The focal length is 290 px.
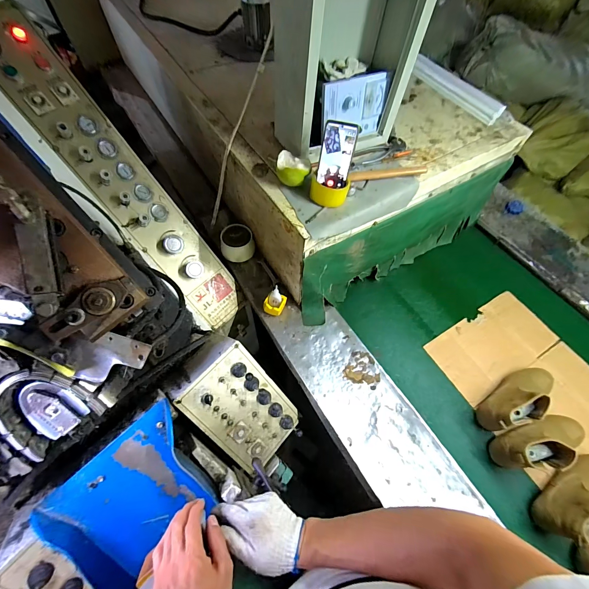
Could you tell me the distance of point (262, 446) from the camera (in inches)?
32.64

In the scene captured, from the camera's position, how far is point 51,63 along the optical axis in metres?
0.768

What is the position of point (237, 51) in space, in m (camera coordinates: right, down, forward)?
(-0.234, -0.995, 1.185)

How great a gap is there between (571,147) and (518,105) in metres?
0.491

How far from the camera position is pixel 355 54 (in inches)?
30.19

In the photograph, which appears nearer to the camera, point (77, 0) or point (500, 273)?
point (500, 273)

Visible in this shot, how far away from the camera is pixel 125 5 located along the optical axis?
4.240ft

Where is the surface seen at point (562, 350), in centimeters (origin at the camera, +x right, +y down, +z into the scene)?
(88.8, 18.5, 95.6)

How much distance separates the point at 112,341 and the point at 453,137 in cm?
106.7

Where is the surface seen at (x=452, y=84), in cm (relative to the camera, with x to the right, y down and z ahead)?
(57.1, -76.0, 104.9)

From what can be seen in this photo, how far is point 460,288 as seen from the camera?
44.76 inches

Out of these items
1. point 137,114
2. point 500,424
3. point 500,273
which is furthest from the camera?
point 137,114

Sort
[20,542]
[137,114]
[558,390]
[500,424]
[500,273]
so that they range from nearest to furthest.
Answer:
[20,542] < [500,424] < [558,390] < [500,273] < [137,114]

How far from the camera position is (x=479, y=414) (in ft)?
2.764

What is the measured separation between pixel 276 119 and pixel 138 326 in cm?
65.1

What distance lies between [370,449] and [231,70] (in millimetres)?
1366

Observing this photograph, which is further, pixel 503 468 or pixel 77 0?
pixel 77 0

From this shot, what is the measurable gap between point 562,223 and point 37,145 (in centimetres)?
242.9

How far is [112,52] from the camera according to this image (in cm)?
167.7

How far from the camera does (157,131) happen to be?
4.686 feet

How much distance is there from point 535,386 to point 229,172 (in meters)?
1.156

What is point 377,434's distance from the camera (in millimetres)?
806

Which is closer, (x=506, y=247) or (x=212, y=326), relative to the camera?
(x=212, y=326)
